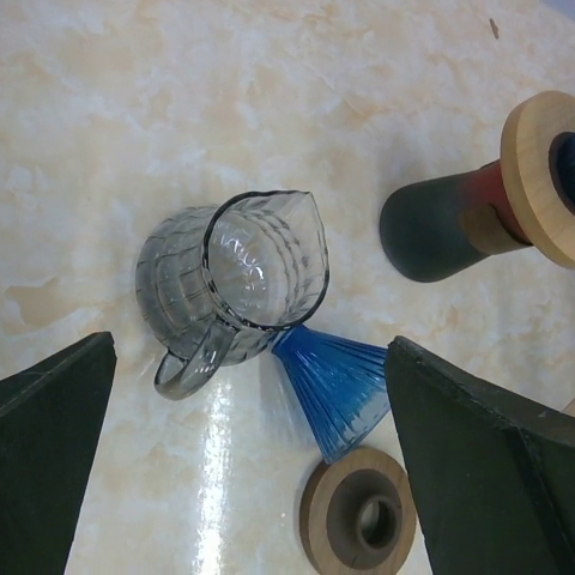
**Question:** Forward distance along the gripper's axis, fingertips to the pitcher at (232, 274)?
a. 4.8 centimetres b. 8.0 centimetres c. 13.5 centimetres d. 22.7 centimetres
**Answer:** c.

